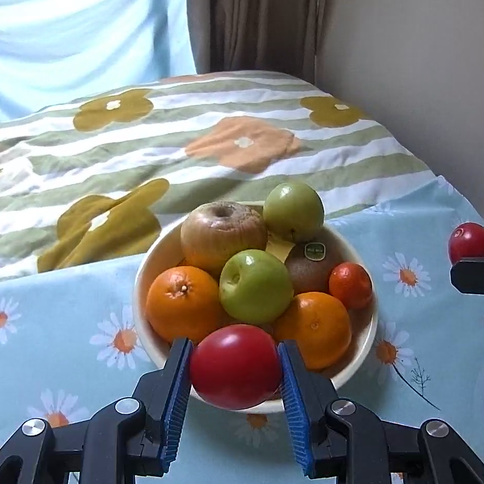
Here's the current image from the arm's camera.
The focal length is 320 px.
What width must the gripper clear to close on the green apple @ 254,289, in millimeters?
50 millimetres

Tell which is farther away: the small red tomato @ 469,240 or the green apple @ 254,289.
The green apple

